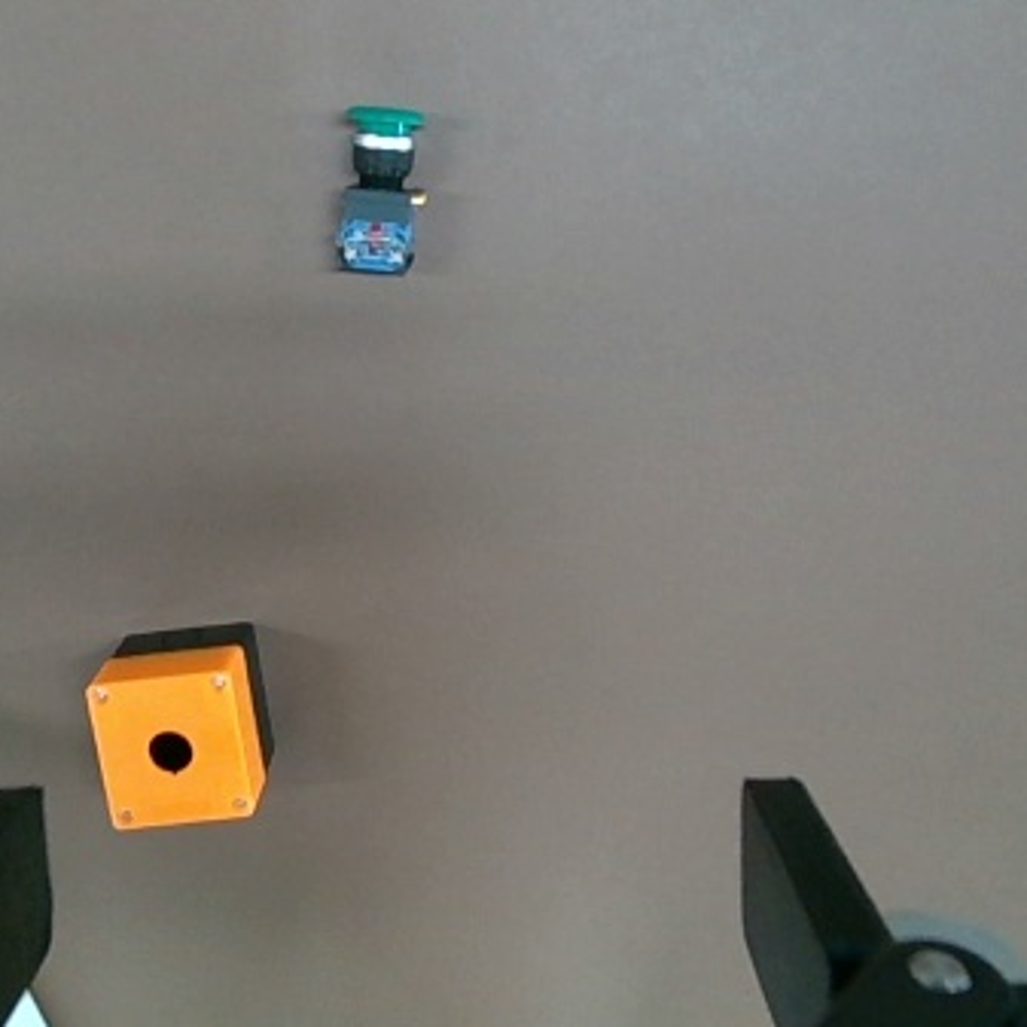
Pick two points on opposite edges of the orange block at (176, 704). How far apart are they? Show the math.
Physical size ≈ 9.5 cm
Edge pixels: (168, 634), (190, 822)
Size in pixels = √((190 - 168)² + (822 - 634)²) = 189 px
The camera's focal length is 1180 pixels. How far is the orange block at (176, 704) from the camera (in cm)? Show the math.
Depth = focal length · physical size / size in pixels = 1180 · 9.5 / 189 = 59.3 cm
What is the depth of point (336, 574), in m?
0.625
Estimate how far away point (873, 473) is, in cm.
61.2
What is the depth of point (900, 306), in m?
0.595
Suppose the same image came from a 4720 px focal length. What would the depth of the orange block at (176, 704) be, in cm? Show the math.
Depth = focal length · physical size / size in pixels = 4720 · 9.5 / 189 = 237.2 cm
